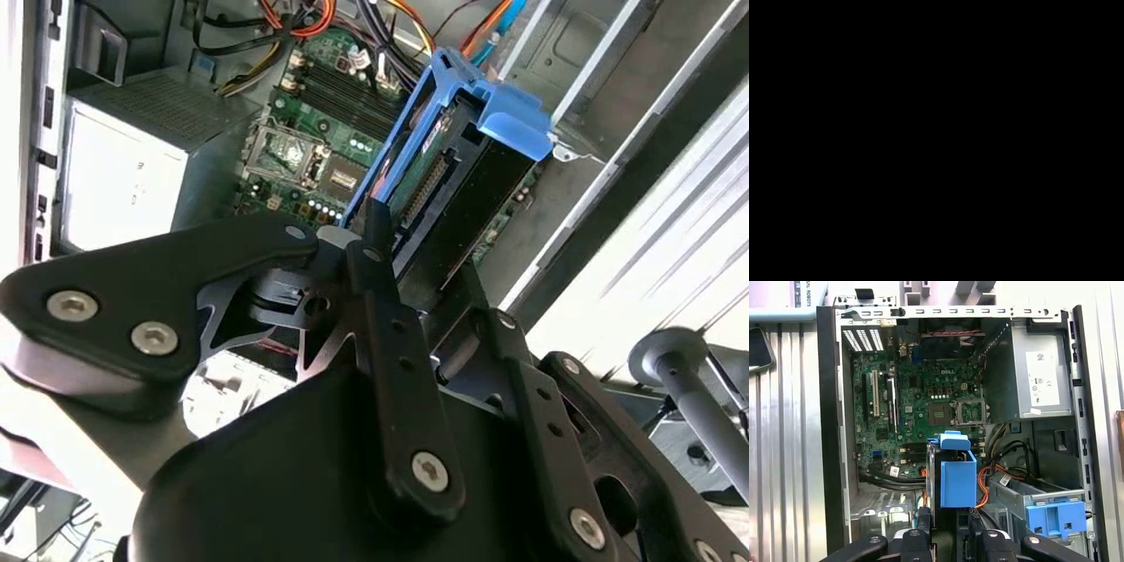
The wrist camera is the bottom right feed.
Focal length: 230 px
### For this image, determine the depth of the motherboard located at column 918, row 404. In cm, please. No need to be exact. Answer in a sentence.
The distance from the camera to the motherboard located at column 918, row 404 is 45 centimeters.

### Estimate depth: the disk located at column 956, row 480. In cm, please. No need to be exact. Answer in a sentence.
The disk located at column 956, row 480 has a depth from the camera of 13 centimeters.

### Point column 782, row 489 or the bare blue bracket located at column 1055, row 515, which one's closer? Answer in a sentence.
The nearer to the camera, of the bare blue bracket located at column 1055, row 515 and point column 782, row 489, is the bare blue bracket located at column 1055, row 515.

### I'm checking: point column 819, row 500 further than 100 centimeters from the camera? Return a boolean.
False

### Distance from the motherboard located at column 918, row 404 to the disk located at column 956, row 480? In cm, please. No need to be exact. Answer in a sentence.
Measured point to point, the disk located at column 956, row 480 and the motherboard located at column 918, row 404 are 33 centimeters apart.

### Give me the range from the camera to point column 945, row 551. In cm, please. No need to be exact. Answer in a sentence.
In this image, the depth of point column 945, row 551 is roughly 14 centimeters.

